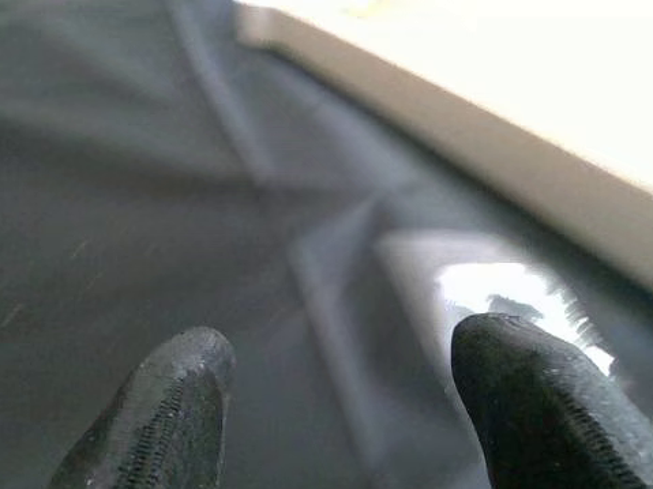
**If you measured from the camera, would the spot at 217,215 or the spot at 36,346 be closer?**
the spot at 36,346

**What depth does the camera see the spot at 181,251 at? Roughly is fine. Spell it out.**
twenty-three centimetres

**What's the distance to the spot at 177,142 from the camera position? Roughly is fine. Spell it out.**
thirty-one centimetres

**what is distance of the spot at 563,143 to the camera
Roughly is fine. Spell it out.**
twenty-seven centimetres

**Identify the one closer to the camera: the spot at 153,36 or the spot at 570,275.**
the spot at 570,275

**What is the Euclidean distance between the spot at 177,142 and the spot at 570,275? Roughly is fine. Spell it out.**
twenty-one centimetres

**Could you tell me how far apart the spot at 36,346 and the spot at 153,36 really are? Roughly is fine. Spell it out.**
thirty-six centimetres

